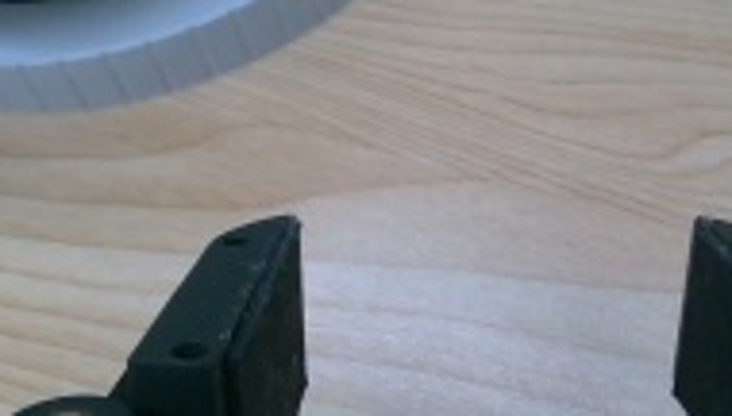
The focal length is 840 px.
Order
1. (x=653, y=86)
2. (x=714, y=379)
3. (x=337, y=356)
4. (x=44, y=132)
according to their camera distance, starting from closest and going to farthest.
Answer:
1. (x=714, y=379)
2. (x=337, y=356)
3. (x=653, y=86)
4. (x=44, y=132)

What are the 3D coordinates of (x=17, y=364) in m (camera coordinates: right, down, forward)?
(-0.067, 0.030, 0.164)

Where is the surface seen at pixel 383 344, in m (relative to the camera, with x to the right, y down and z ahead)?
(0.003, 0.025, 0.152)

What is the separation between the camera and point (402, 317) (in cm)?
15.5

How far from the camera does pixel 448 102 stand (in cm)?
18.6

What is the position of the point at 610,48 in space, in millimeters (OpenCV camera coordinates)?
(56, -36, 188)

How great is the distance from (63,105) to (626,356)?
5.56 inches

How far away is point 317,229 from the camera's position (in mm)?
171

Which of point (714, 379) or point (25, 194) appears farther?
point (25, 194)

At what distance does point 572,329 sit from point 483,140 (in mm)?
49

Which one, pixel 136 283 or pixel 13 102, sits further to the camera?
pixel 13 102

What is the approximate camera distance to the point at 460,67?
193 mm

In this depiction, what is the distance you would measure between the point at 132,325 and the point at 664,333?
3.93 inches

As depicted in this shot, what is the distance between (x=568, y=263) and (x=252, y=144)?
76 mm

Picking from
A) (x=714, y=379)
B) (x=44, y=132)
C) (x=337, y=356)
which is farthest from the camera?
(x=44, y=132)

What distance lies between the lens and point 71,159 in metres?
0.196

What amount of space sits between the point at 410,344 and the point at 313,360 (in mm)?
18

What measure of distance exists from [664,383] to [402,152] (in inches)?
2.87

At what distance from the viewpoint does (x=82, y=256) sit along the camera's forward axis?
0.178 metres

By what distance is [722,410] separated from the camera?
0.089 m

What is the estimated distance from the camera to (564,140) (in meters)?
0.174

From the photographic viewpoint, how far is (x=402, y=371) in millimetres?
148
